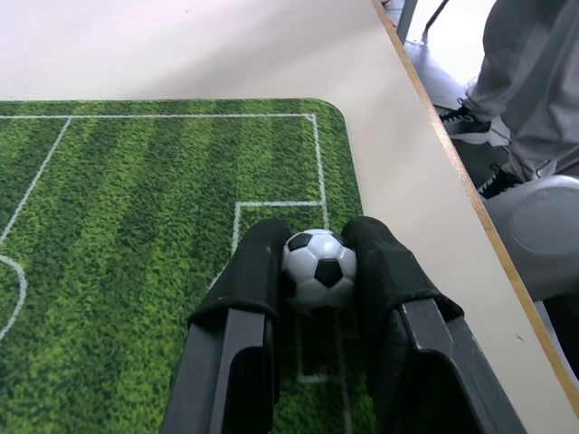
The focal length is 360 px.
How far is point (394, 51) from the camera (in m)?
0.185
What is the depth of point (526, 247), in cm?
28.2
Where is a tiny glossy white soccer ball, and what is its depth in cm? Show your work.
Location: (318, 268)
Endpoints: (318, 230), (318, 315)
Apparent span = 315 - 230 = 85 px
Real span: about 2.0 cm
Distance from the camera = focal length * real span / apparent span = 360 * 2.0 / 85 = 8.5 cm
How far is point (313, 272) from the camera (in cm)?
8.0
